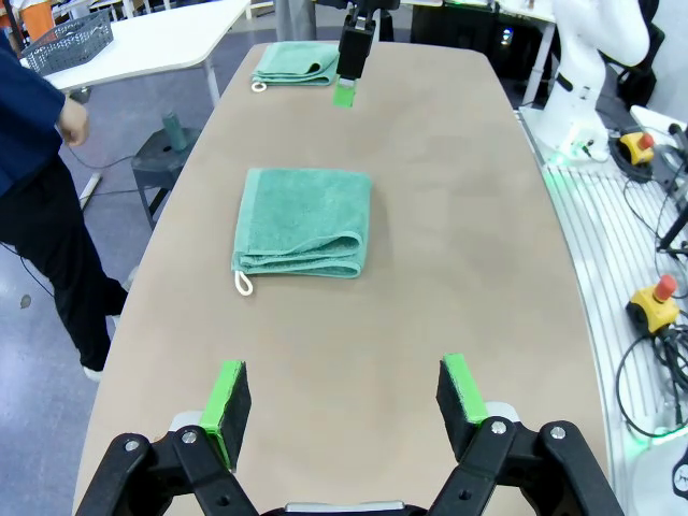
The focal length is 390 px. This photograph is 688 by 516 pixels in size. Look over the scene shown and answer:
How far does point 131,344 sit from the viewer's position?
0.424 meters

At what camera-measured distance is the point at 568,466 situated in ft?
0.248

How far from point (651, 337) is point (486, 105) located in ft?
1.805

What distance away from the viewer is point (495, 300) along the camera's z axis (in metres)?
0.455

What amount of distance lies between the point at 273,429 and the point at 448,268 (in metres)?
0.285

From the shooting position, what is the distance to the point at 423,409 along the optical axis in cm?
38.2

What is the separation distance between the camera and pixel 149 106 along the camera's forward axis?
2337 millimetres

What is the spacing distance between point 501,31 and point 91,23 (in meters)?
1.954

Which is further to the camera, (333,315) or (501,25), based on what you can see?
(501,25)

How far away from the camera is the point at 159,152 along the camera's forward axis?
136.0 cm

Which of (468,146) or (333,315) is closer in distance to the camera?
(333,315)

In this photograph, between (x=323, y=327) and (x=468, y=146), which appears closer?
(x=323, y=327)

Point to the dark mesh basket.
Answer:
(68,44)

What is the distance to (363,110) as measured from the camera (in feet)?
2.249

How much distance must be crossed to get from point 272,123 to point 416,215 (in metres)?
0.324

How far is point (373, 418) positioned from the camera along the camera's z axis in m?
0.378

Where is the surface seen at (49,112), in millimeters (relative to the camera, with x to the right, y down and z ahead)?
(-615, -322, 608)

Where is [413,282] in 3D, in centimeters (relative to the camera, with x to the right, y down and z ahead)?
(8.6, 2.0, 47.2)
